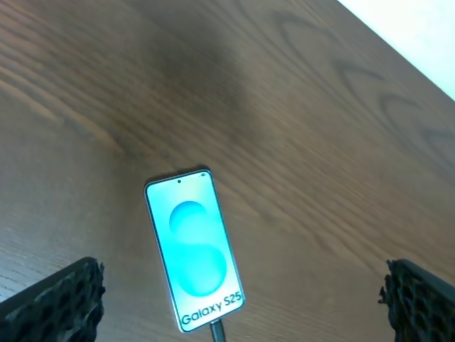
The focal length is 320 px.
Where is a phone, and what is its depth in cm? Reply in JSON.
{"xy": [195, 248], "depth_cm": 31.6}
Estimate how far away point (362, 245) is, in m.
0.43
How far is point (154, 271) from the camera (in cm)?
30.3
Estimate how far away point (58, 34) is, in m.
0.30
